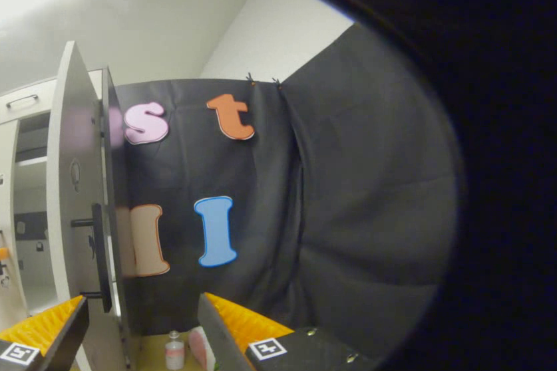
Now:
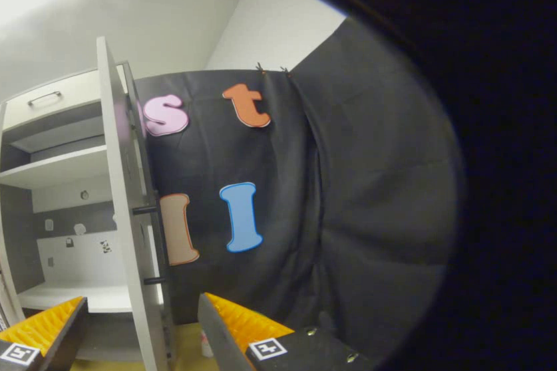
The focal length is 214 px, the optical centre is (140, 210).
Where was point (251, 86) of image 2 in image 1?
[238, 96]
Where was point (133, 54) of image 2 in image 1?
[121, 60]
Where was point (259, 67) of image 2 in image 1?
[249, 77]
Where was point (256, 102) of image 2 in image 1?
[241, 113]
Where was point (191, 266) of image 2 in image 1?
[161, 278]
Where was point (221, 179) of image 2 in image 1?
[196, 192]
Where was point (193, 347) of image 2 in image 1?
[159, 358]
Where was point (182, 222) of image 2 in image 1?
[153, 233]
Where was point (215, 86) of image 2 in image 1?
[200, 95]
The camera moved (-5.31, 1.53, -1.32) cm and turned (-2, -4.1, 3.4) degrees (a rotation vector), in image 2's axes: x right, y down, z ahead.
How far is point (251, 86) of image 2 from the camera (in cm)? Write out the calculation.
Same point in image 1: (238, 96)
Lens distortion: too large to triangulate
Depth by eye ≈ 80.7 cm
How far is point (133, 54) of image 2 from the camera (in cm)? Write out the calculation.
Same point in image 1: (121, 60)
Lens distortion: too large to triangulate
Depth by eye ≈ 182.2 cm
